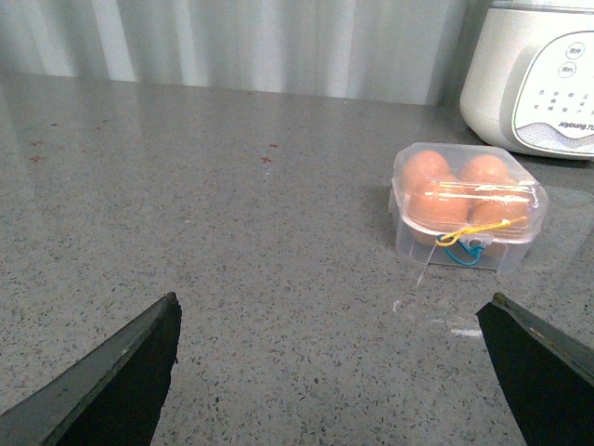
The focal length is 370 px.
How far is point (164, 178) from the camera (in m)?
0.381
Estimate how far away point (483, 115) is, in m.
0.490
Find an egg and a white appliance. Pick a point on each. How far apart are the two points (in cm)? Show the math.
Egg: at (428, 166), depth ≈ 29.2 cm
White appliance: at (526, 99), depth ≈ 43.0 cm
Difference across the image ≈ 19.4 cm
Depth difference = 43.0 - 29.2 = 13.8 cm
Distance = sqrt(difference across the image^2 + depth difference^2) = sqrt(19.4^2 + 13.8^2) = 23.8 cm
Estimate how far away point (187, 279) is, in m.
0.254
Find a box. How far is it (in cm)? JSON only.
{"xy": [469, 208], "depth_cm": 25.8}
